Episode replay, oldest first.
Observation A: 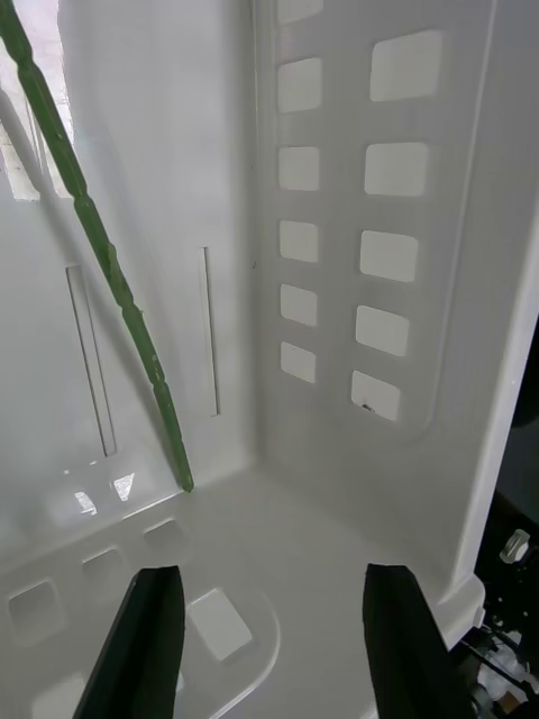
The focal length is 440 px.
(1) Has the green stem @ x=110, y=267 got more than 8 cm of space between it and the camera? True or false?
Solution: True.
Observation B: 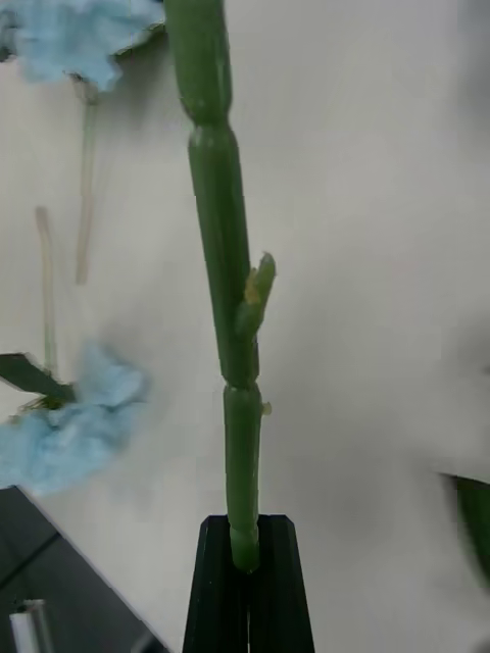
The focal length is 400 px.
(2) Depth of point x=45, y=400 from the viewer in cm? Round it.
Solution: 36 cm.
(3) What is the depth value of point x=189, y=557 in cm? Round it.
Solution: 35 cm.
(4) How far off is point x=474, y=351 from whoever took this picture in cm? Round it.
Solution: 22 cm.
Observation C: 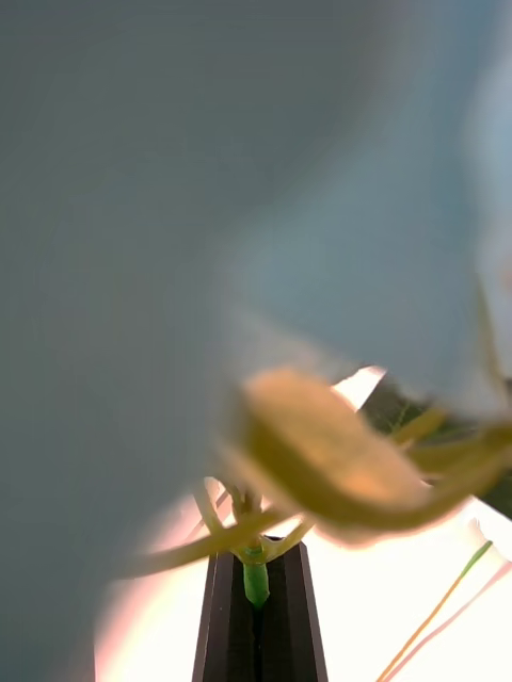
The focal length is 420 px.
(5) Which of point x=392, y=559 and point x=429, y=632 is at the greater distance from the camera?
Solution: Point x=392, y=559.
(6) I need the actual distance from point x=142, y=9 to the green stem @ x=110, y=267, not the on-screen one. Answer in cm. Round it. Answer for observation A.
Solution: 8 cm.
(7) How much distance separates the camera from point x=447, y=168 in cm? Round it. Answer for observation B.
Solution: 22 cm.
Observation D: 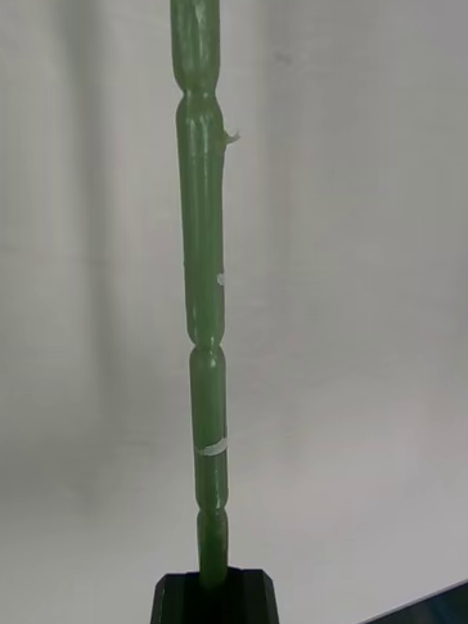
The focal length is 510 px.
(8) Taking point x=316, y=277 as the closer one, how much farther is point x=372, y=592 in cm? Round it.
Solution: 17 cm.
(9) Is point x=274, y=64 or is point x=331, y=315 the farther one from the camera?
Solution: Point x=331, y=315.
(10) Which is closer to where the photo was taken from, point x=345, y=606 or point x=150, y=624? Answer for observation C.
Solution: Point x=345, y=606.
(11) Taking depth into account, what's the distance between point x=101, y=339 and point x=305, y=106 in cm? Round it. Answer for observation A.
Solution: 10 cm.
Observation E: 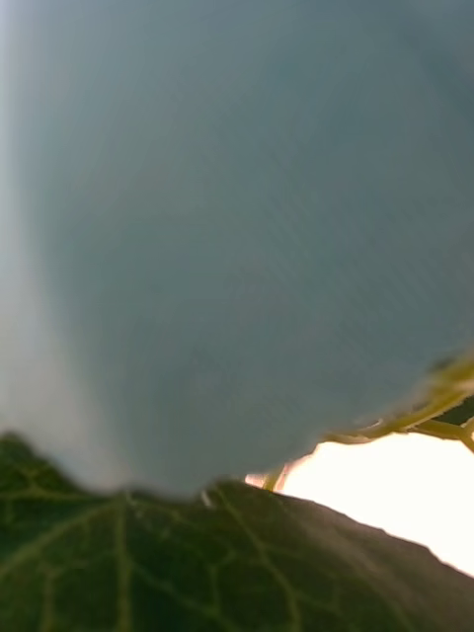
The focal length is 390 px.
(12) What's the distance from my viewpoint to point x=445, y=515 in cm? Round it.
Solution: 33 cm.
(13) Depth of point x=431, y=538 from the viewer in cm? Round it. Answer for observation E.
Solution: 34 cm.
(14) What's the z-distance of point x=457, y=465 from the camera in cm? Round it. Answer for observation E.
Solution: 34 cm.
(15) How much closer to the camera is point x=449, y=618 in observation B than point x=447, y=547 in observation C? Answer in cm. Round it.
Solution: 13 cm.
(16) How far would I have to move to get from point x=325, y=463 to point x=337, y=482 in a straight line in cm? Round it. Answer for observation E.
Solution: 3 cm.
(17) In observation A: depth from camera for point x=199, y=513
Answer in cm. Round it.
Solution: 19 cm.
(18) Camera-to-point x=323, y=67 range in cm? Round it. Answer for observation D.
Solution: 9 cm.
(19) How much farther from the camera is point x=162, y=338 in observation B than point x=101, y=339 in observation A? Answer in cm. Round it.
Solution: 20 cm.
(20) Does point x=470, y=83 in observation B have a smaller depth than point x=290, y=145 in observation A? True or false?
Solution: False.
